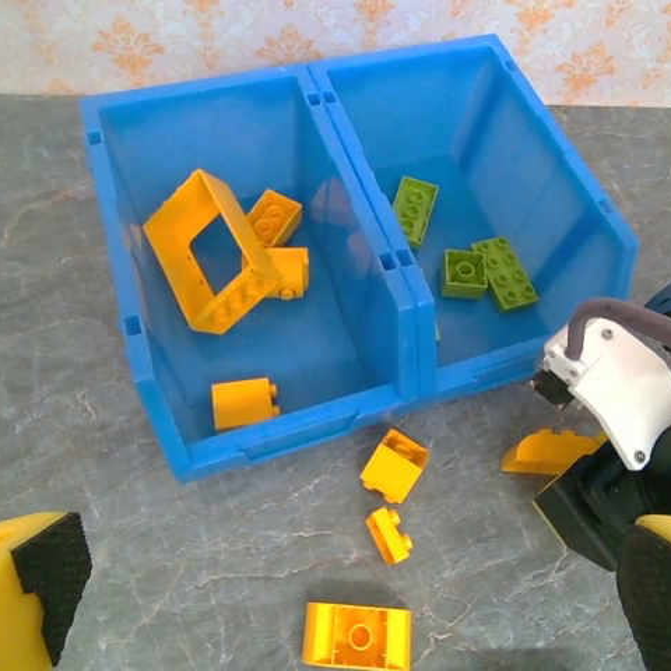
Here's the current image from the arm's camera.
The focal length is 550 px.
tool tip to the blue bin located at (x=284, y=427) along axis (centimeters):
19.8
the blue bin located at (x=284, y=427) lateral position vs fingertips (centimeters; count right as positive):
-4.1
